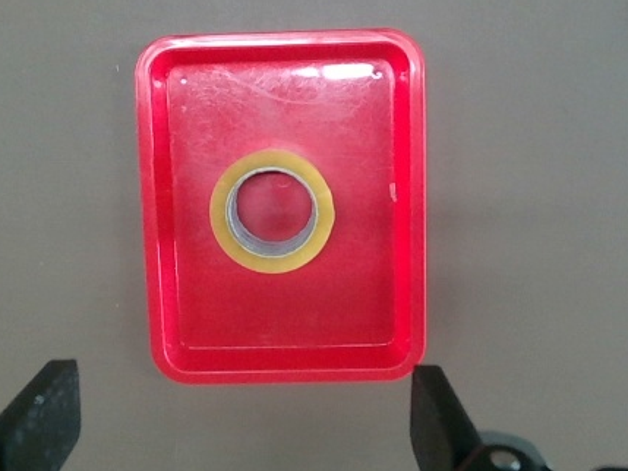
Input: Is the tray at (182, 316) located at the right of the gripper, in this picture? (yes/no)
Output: No.
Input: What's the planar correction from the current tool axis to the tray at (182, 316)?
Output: Shift 0.092 meters left and 0.133 meters down.
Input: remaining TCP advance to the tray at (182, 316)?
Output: Close to 0.395 meters.
